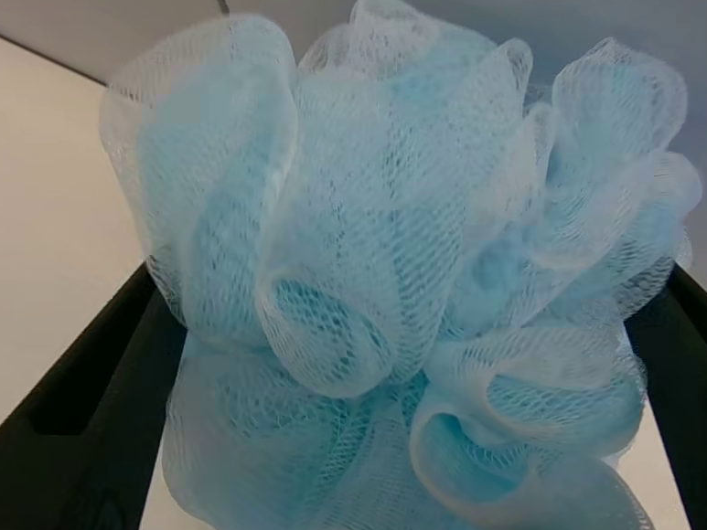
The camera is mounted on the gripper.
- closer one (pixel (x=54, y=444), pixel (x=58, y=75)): pixel (x=54, y=444)
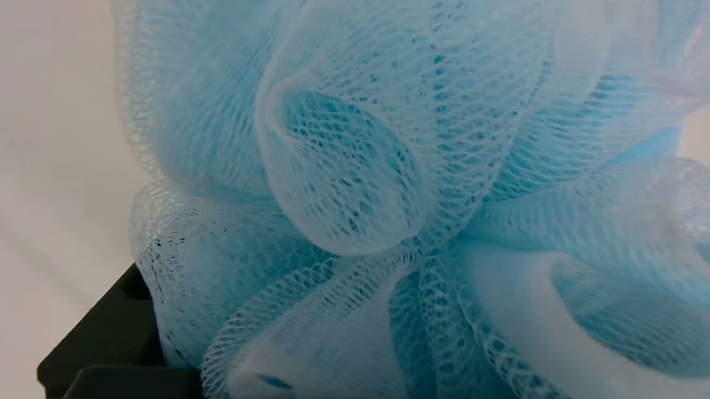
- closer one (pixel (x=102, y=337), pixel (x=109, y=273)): pixel (x=102, y=337)
